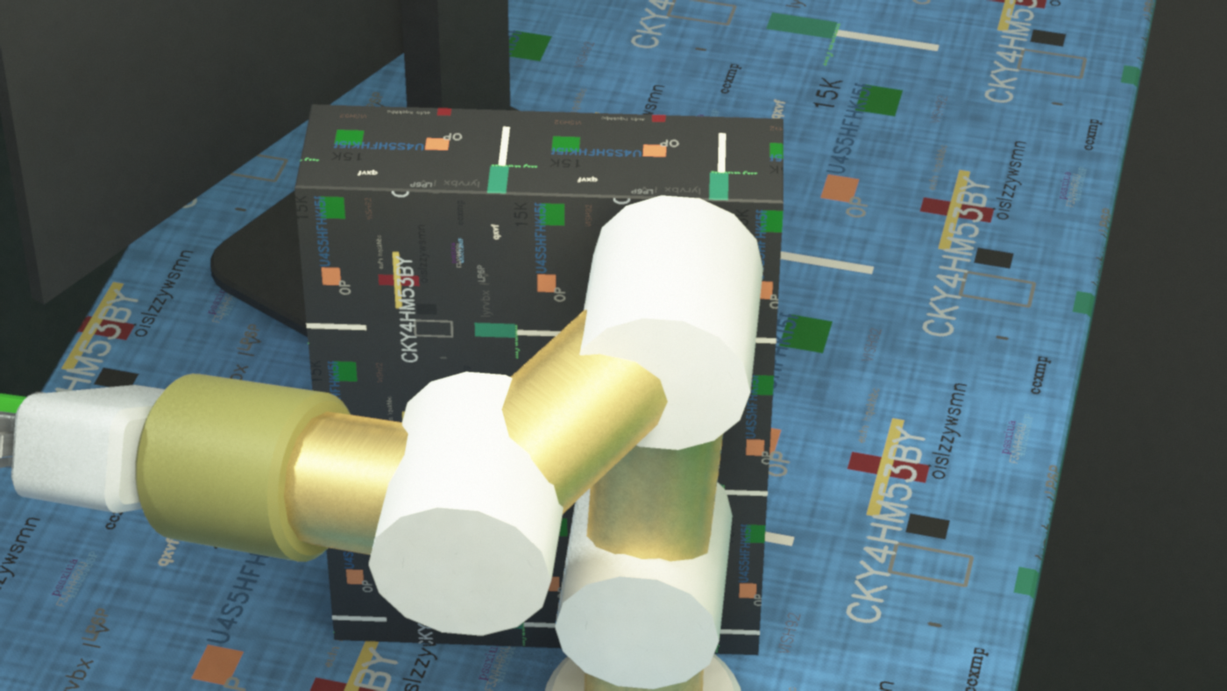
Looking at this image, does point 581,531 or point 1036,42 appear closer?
point 581,531

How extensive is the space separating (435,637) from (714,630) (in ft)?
0.668

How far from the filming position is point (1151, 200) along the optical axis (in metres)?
3.069

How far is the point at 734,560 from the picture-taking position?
1.331m

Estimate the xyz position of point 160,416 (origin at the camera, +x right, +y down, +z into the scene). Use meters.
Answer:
(-0.181, 0.028, 1.151)

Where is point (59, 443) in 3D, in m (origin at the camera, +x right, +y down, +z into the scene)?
(-0.222, 0.039, 1.152)

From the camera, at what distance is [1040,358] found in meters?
1.534

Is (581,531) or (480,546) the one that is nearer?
(480,546)

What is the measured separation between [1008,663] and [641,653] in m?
0.225

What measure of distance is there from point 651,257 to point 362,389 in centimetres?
19.4

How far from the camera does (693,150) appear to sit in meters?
1.215

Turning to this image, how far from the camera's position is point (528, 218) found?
3.942 ft

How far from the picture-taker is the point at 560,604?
1.226 metres

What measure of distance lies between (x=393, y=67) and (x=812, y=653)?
52.3 cm

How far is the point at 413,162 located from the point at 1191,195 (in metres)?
1.997

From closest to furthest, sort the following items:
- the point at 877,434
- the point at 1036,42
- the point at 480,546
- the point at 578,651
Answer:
the point at 480,546 → the point at 578,651 → the point at 877,434 → the point at 1036,42

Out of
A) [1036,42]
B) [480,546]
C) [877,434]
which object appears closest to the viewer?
[480,546]

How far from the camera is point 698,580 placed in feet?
3.981

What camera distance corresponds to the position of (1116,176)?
1652 millimetres

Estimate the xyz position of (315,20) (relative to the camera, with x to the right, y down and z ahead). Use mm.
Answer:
(-147, -160, 1423)

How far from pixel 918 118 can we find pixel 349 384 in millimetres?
538

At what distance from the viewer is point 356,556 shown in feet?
4.396
